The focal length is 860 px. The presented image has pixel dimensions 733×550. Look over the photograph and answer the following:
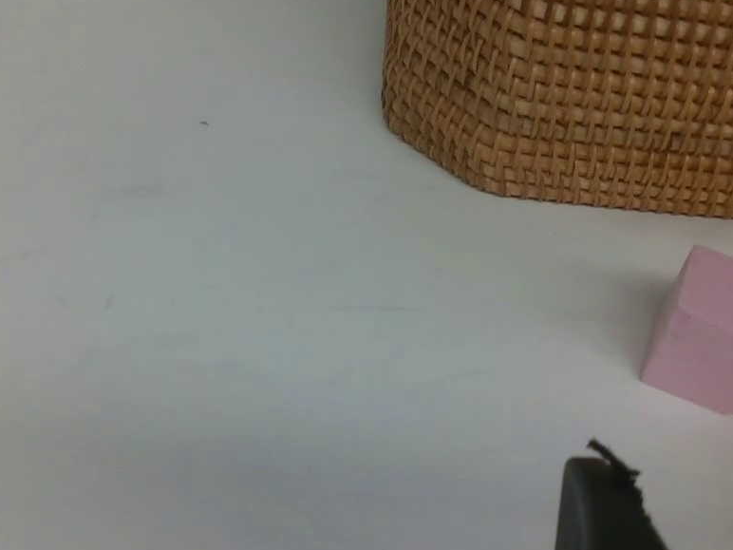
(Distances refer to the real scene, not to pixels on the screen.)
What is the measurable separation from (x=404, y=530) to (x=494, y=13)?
171 mm

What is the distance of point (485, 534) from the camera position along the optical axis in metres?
0.228

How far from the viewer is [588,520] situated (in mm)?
94

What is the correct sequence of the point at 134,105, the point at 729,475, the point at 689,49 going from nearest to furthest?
the point at 729,475, the point at 689,49, the point at 134,105

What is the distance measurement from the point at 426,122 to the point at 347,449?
0.485 feet

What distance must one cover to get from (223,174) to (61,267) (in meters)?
0.073

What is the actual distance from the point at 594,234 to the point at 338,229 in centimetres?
9.9

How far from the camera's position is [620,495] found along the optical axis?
9.9cm

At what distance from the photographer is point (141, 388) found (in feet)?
0.810

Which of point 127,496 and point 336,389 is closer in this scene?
point 127,496

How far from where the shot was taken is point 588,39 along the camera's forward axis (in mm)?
289

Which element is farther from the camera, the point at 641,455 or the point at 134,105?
the point at 134,105

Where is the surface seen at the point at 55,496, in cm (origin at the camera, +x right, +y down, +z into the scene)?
(-8.0, 5.7, 21.9)

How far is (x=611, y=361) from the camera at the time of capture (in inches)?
11.04

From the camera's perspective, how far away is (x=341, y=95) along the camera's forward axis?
374mm

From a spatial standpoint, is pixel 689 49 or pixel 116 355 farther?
pixel 689 49

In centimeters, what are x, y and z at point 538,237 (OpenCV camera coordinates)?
(6.5, -1.4, 32.2)

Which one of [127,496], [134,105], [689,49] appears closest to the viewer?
[127,496]

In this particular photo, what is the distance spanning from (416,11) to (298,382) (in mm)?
150

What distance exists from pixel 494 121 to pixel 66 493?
0.191 meters

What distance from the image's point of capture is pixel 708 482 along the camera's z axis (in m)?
0.250

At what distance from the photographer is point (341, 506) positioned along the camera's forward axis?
227 millimetres

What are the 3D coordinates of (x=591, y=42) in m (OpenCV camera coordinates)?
(0.075, -0.078, 0.290)
